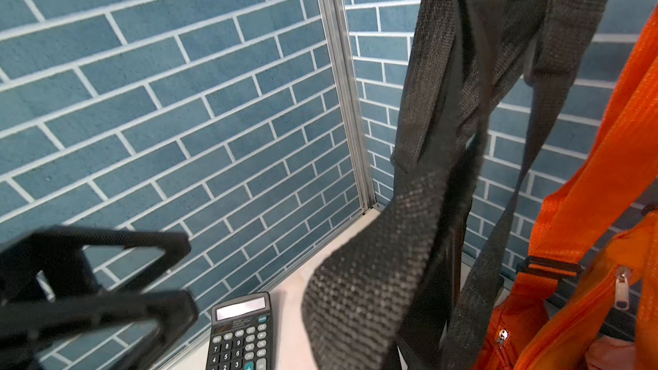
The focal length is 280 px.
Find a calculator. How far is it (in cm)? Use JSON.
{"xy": [241, 334], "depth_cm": 51.2}
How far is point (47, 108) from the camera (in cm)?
33.8
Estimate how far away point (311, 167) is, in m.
0.626
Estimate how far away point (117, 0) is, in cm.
34.4
